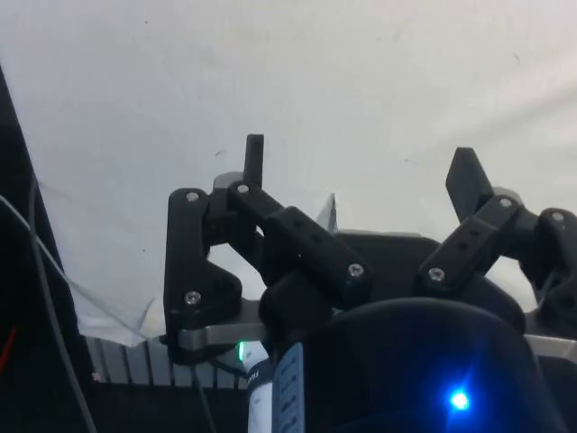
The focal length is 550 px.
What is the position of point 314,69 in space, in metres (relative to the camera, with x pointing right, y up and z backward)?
(0.025, 0.168, -0.586)

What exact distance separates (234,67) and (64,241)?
0.375 m

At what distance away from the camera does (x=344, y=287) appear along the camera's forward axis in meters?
0.132

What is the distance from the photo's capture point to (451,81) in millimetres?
595

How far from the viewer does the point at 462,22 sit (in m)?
0.549

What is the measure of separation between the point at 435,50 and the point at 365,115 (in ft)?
0.336

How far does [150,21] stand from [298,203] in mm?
288

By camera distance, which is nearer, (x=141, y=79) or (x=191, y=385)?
(x=141, y=79)

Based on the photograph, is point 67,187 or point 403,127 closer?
point 403,127

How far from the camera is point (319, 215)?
725 mm

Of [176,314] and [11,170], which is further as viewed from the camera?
[11,170]

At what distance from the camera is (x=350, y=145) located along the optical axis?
0.657m

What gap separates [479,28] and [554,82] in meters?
0.113

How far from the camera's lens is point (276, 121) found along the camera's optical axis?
2.078 feet

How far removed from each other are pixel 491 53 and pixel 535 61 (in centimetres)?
4.8

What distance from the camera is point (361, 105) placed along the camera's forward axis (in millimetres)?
617

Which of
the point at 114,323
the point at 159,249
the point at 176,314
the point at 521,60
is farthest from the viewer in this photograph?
the point at 114,323

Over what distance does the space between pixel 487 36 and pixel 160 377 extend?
80.1 centimetres

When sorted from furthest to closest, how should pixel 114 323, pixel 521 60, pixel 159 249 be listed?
pixel 114 323
pixel 159 249
pixel 521 60

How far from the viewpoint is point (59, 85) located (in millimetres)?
603

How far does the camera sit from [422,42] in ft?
1.854

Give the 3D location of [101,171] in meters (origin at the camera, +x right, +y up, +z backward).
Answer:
(-0.236, 0.068, -0.688)

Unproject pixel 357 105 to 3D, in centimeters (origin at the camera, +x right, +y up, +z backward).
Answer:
(7.5, 13.6, -61.7)
